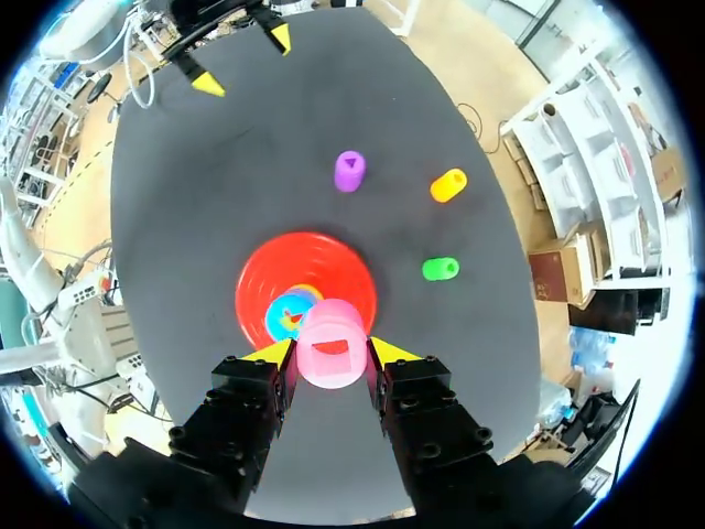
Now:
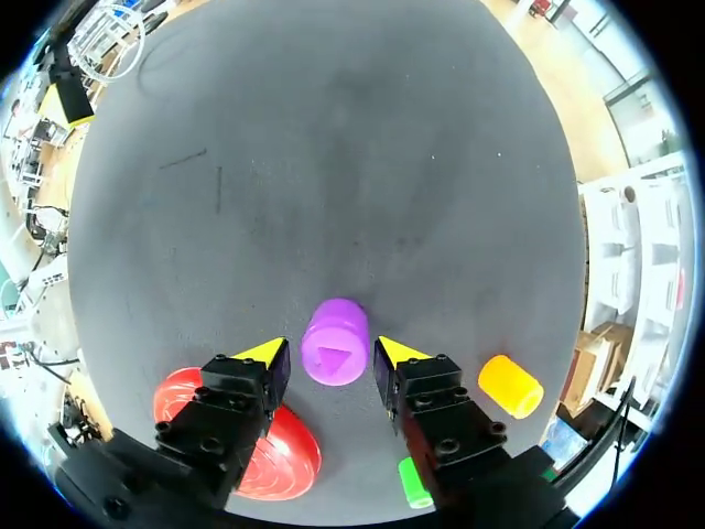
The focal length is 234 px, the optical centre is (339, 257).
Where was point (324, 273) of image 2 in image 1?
[336, 159]
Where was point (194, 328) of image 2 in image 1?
[270, 212]
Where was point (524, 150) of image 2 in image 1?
[409, 94]
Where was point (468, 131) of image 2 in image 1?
[378, 95]
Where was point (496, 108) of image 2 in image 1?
[390, 82]
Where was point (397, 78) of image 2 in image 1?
[340, 82]
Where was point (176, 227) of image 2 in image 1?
[248, 165]
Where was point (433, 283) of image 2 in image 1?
[384, 151]
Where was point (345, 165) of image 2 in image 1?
[331, 120]
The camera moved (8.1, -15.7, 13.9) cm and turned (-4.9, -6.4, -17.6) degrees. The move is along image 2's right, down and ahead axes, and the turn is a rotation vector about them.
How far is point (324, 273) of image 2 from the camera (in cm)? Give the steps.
In image 1: (336, 159)
Lens distortion: too large to triangulate
Depth by eye ≈ 14.1 cm
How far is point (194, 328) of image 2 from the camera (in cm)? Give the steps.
In image 1: (270, 212)
Lens distortion: too large to triangulate
Depth by eye ≈ 15.0 cm
